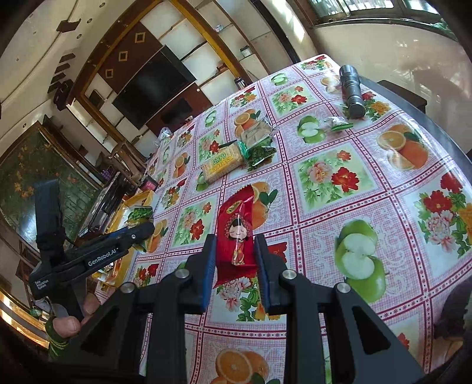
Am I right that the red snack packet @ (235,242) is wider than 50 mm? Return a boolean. False
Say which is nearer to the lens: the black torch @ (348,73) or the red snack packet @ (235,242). The red snack packet
